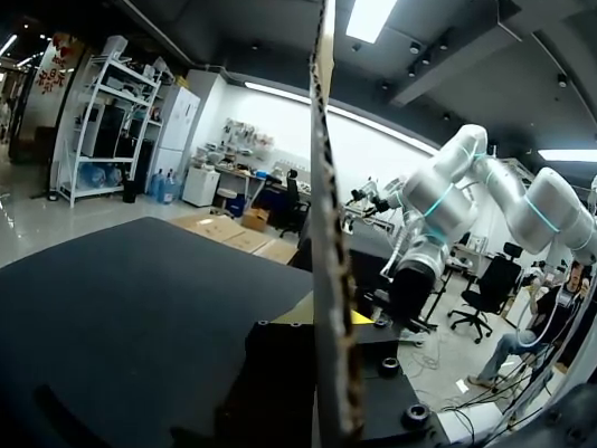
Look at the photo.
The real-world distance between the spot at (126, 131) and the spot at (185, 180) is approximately 150 centimeters.
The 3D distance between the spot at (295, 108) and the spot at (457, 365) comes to 519 centimeters.
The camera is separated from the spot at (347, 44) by 294 centimeters.
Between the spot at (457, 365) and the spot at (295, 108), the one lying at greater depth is the spot at (295, 108).
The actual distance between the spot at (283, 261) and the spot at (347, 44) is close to 357 centimeters.
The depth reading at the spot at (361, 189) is 215 centimeters.
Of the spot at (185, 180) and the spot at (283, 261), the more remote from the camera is the spot at (185, 180).
